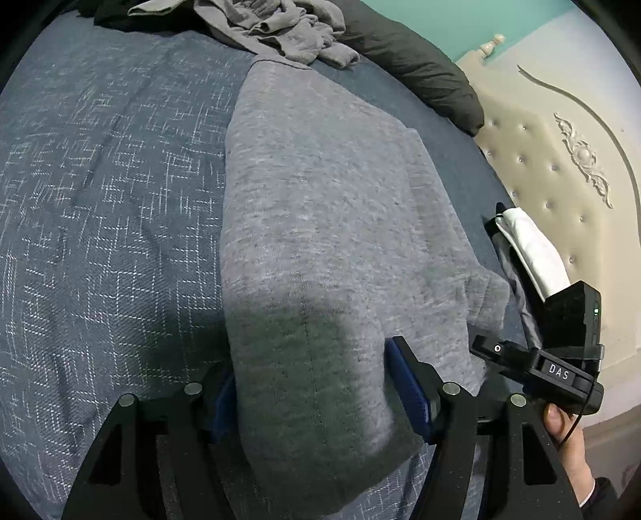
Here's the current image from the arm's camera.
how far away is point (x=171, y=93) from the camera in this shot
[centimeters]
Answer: ~14 cm
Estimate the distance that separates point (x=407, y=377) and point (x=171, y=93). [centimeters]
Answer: ~25 cm
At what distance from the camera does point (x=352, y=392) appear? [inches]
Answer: ~3 in
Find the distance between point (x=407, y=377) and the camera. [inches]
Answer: ~3 in
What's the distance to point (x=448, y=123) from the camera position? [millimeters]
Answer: ~660 mm
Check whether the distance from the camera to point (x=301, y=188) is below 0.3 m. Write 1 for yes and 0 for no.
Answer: 1
